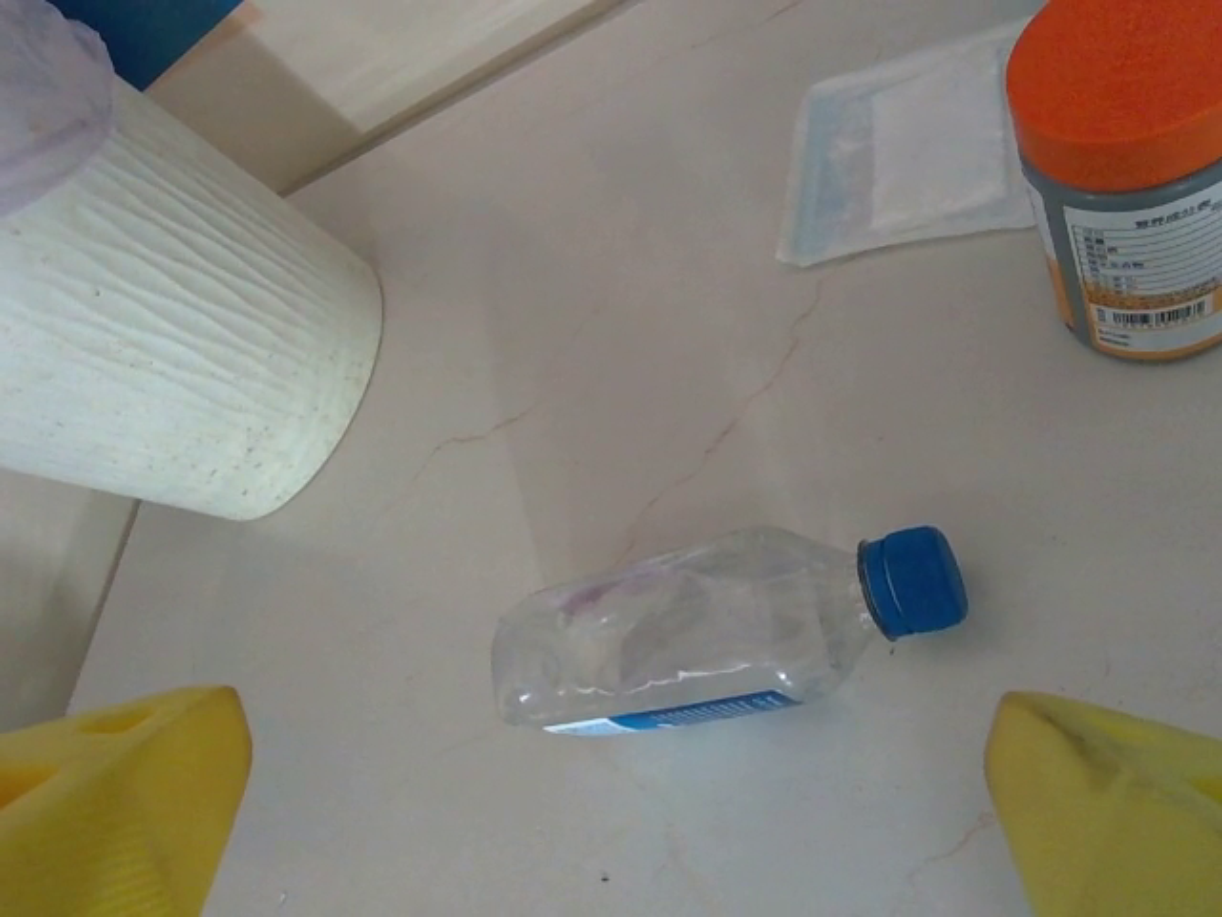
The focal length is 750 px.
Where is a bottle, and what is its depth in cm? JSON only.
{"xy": [749, 621], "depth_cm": 22.9}
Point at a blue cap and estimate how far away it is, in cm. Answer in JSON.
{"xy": [909, 574], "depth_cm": 21.2}
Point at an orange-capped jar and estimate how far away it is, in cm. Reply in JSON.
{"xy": [1114, 81], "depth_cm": 15.7}
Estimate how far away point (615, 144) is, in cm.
43.5
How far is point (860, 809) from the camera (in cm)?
23.6
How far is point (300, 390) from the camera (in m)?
0.47
